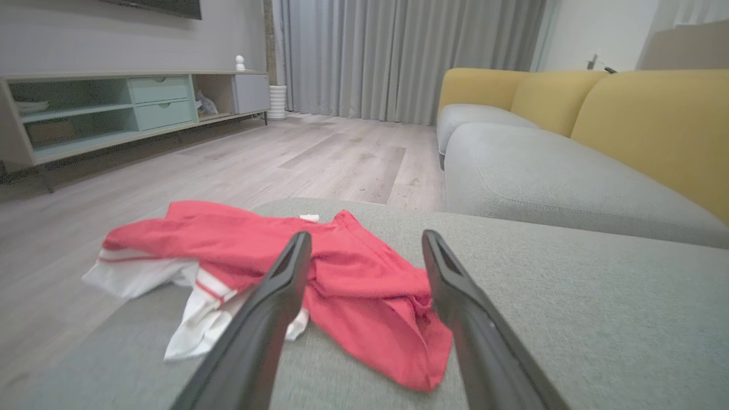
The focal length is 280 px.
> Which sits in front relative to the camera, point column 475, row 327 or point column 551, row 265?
Point column 475, row 327
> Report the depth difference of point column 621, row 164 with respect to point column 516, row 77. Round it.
-151 cm
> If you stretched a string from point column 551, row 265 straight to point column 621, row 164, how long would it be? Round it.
89 cm
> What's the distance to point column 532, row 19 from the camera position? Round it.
283 cm
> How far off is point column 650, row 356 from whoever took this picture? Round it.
20 cm
